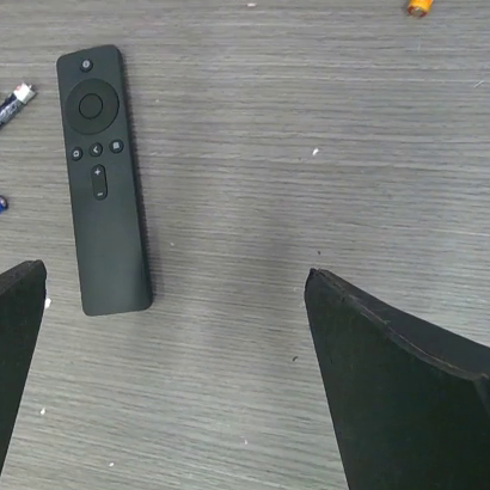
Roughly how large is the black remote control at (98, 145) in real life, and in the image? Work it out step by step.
Physical size ≈ 14.9 cm
Edge pixels: (87, 49), (118, 312)
Apparent size = sqrt((118 - 87)^2 + (312 - 49)^2) = 265 px
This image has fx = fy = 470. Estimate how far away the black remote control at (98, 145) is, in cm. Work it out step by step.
Depth = focal length * physical size / apparent size = 470 * 14.9 / 265 = 26.4 cm
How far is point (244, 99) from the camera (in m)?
0.256
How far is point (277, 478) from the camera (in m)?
0.239
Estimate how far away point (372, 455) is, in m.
0.097
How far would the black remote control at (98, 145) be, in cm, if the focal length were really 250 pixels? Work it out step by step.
Depth = focal length * physical size / apparent size = 250 * 14.9 / 265 = 14.1 cm
